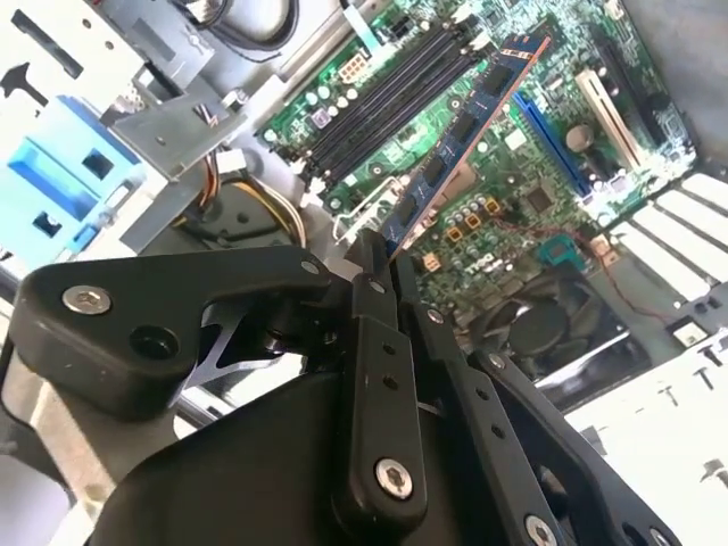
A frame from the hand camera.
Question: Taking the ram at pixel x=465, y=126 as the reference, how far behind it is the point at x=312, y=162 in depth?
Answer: I'd say 0.192 meters.

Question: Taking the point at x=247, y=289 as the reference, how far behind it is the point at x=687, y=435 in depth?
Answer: I'd say 0.426 meters.

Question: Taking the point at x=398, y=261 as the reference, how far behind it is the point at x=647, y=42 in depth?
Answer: I'd say 0.157 meters.

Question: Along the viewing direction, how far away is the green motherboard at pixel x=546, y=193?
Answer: The camera is 0.357 meters from the green motherboard at pixel x=546, y=193.

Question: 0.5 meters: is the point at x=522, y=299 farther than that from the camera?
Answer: No

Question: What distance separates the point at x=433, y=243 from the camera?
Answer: About 0.379 meters from the camera.

